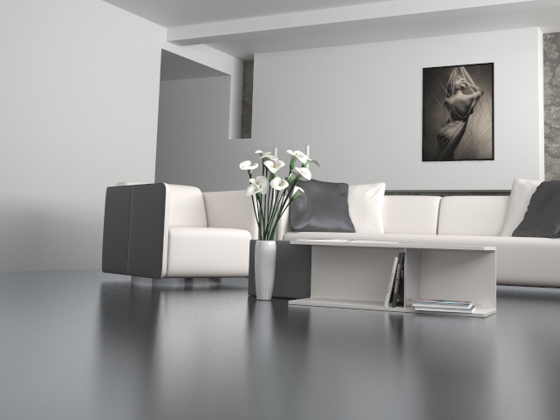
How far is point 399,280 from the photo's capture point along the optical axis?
3.68m

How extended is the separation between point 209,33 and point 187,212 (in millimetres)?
2746

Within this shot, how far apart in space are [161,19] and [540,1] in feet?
12.0

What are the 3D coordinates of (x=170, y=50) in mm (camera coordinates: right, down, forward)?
(-1165, -1692, 8062)

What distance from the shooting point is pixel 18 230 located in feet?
20.6

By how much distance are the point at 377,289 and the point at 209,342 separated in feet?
5.73

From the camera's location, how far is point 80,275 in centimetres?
591

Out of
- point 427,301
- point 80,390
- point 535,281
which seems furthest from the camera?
point 535,281

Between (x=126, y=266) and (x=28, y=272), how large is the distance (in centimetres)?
133

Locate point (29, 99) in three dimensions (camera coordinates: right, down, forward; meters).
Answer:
(-2.08, -0.92, 6.33)

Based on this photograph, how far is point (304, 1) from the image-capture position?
6923 millimetres

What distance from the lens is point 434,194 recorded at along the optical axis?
8224 mm

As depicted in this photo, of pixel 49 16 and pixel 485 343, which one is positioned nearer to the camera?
pixel 485 343

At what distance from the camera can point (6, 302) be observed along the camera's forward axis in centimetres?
354

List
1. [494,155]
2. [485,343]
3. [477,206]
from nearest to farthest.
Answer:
[485,343] < [477,206] < [494,155]

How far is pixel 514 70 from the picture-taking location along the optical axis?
7.61 m

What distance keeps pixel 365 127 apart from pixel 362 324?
5.48 m

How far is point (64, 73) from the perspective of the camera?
6.69 metres

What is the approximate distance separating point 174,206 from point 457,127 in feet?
11.5

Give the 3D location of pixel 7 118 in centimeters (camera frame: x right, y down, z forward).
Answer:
(-219, -73, 614)

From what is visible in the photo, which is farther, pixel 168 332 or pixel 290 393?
pixel 168 332

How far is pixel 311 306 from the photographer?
12.5 ft

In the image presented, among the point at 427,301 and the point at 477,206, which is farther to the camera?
the point at 477,206
